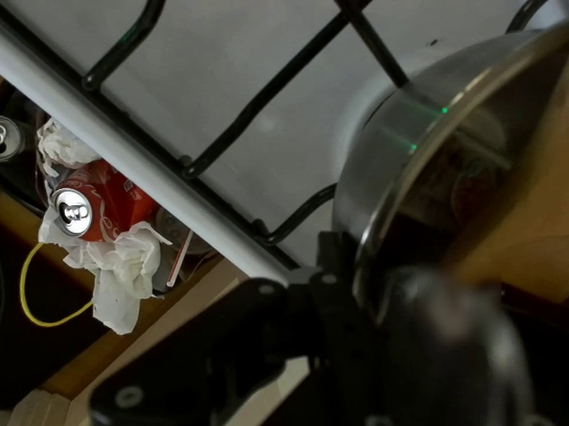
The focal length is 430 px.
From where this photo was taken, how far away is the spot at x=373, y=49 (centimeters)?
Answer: Somewhere near 20.3 centimeters.
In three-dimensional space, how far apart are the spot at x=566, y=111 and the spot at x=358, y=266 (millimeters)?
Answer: Approximately 76 millimeters.
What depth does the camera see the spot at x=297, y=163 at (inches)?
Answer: I'd estimate 10.5 inches.
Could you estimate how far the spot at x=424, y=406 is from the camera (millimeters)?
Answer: Roughly 83 millimeters from the viewpoint.
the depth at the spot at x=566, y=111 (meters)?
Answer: That's 0.131 meters.
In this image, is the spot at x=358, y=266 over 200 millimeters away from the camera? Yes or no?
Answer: no
